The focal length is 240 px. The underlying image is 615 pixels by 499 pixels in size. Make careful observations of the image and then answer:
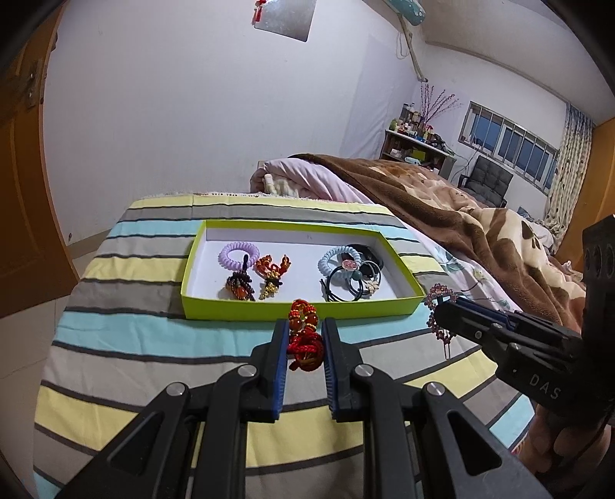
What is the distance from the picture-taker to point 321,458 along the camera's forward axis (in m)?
0.14

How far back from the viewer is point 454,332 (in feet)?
0.43

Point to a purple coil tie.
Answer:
(238, 254)

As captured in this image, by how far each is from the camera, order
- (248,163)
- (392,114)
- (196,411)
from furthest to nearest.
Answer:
1. (392,114)
2. (248,163)
3. (196,411)

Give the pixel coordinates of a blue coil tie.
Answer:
(338, 263)

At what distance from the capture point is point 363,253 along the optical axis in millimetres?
367

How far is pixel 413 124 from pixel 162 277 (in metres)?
2.79

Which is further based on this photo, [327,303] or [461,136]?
[461,136]

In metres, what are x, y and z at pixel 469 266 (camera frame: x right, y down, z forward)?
(0.427, 0.008, 0.502)

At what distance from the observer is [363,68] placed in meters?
1.40

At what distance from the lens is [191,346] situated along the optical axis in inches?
7.72

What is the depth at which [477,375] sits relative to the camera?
216mm

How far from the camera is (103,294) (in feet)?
0.67

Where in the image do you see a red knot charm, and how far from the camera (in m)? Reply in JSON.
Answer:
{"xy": [305, 340], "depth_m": 0.117}

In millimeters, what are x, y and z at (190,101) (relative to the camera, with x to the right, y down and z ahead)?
(-580, -831, 897)

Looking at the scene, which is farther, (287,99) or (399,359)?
(287,99)

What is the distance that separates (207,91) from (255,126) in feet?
1.31

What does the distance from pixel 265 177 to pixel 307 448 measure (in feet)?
2.48

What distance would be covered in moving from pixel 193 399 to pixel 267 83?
60.28 inches

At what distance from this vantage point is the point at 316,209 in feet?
1.56

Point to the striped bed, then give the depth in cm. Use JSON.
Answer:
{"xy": [154, 338], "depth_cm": 19.0}
